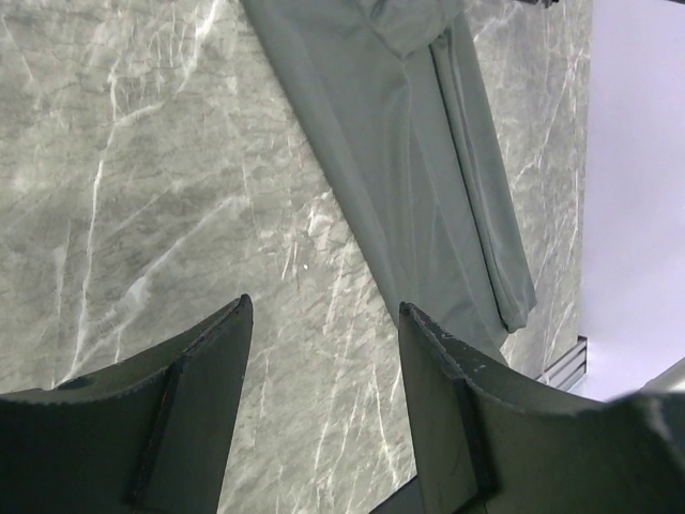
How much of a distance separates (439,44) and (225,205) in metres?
0.266

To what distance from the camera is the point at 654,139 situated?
634 millimetres

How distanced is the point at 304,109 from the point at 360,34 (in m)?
0.087

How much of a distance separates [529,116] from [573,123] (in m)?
0.151

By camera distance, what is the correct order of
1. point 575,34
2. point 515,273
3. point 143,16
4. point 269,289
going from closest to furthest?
point 143,16, point 269,289, point 515,273, point 575,34

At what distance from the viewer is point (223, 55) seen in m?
0.260

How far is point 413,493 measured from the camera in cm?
44.7

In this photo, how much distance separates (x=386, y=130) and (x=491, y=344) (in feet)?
1.003

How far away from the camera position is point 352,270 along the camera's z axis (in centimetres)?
35.5

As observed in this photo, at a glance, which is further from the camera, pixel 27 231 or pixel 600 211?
pixel 600 211

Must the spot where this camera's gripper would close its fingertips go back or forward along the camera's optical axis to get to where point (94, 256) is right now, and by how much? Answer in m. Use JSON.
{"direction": "forward", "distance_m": 0.075}

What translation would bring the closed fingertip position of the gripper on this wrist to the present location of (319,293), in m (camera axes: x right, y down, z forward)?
(-0.011, 0.009, 0.183)

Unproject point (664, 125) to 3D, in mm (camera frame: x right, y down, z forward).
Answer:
(486, -201, 623)

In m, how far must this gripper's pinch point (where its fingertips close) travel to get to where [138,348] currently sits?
0.152

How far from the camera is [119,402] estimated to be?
0.206 feet

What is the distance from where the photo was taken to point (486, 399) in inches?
2.65

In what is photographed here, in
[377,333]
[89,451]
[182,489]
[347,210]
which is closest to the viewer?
[89,451]

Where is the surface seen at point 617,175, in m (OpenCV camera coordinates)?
(0.450, -0.138, 0.676)

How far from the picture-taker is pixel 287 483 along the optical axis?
0.331 m

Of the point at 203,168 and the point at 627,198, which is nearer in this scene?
the point at 203,168

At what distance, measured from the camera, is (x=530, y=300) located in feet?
1.867

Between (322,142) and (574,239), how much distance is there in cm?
54.8

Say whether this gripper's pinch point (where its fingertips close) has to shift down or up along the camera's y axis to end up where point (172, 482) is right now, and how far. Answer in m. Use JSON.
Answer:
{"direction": "down", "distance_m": 0.027}

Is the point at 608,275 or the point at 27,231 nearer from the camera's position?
the point at 27,231

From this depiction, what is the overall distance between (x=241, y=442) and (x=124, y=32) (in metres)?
0.268

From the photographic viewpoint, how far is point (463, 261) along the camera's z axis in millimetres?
469

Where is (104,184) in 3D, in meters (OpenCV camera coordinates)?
(-0.128, -0.040, 0.224)
